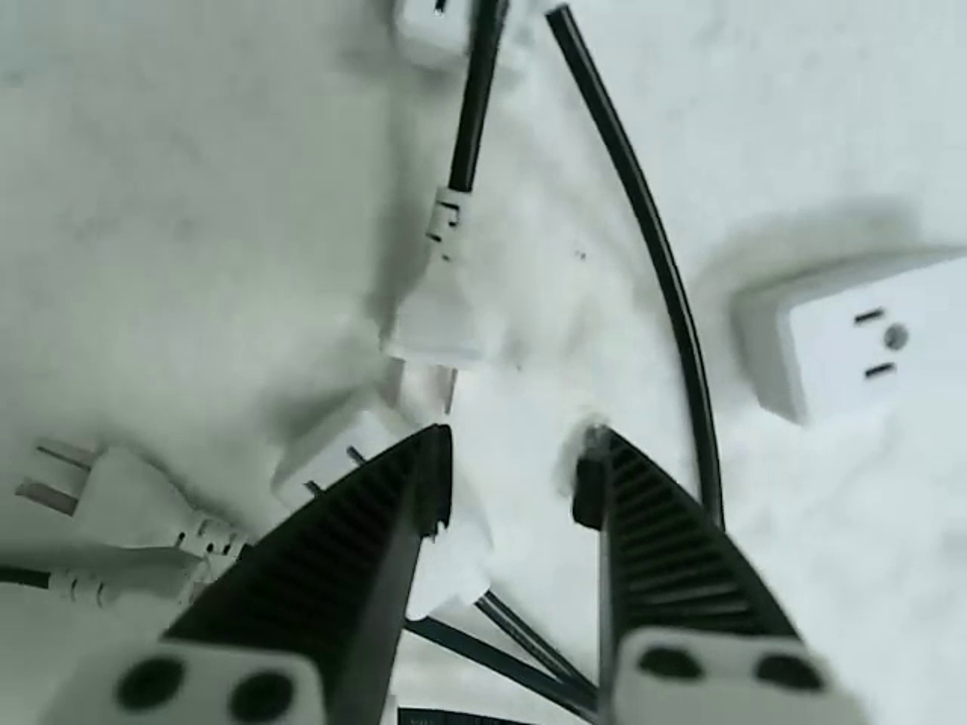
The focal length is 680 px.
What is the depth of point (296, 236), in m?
0.157
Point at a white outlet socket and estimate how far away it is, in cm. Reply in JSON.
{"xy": [846, 340], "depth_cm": 14.3}
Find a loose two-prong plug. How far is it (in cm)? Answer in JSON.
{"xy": [129, 500], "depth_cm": 15.7}
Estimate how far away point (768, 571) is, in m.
0.175
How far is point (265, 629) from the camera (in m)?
0.084
